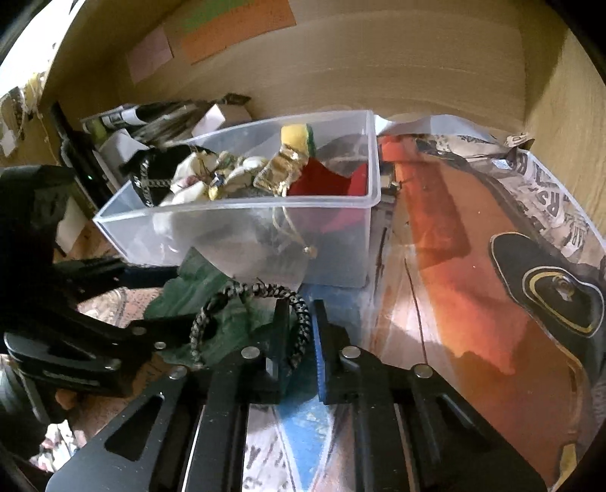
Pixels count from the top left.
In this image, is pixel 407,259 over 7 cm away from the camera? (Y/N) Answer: Y
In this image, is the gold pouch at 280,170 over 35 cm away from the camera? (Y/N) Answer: N
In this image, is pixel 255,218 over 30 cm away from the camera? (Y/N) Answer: N
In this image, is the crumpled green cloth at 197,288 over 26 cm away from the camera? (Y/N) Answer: N
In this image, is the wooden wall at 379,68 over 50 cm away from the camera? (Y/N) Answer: N
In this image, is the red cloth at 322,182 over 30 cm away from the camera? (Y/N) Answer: N
